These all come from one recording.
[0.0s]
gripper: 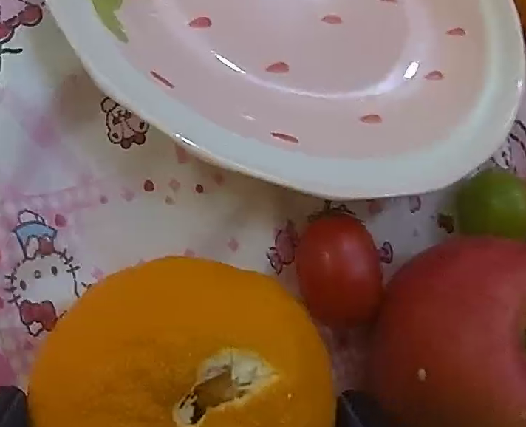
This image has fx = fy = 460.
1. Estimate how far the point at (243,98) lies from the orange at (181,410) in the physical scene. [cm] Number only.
11.2
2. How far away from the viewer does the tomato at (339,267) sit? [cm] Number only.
14.2
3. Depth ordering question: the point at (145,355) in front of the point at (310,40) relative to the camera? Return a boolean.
True
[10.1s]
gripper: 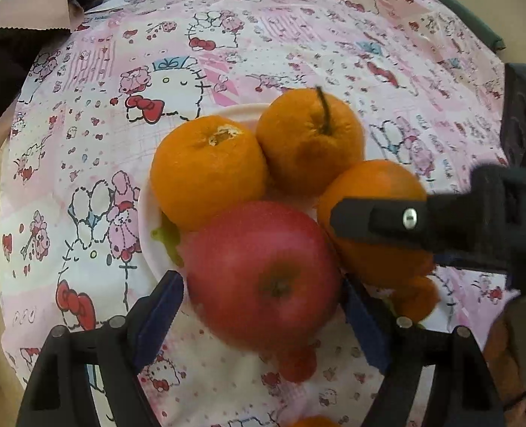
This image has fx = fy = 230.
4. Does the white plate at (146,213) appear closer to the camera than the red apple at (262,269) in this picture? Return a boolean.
False
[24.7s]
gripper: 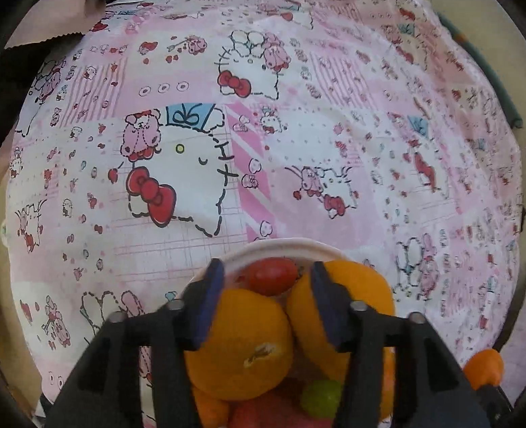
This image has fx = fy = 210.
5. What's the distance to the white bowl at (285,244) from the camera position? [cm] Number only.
15.6
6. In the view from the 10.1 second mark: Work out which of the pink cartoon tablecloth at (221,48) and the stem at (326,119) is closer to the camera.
stem
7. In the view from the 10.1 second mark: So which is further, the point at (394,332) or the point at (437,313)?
point at (437,313)
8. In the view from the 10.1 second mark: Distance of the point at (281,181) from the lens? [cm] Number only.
15.5
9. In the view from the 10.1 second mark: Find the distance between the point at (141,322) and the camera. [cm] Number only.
6.9
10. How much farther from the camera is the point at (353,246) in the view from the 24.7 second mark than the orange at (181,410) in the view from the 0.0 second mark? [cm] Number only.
10.3
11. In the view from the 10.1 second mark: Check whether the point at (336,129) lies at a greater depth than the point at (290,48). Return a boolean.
False
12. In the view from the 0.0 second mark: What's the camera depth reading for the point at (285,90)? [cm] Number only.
16.9
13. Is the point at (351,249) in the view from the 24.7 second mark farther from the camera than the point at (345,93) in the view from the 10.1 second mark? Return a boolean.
False
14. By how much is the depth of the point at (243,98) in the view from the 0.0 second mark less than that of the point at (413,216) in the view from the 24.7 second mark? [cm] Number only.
5.0
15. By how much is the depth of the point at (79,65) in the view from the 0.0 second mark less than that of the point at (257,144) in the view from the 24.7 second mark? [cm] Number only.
4.4
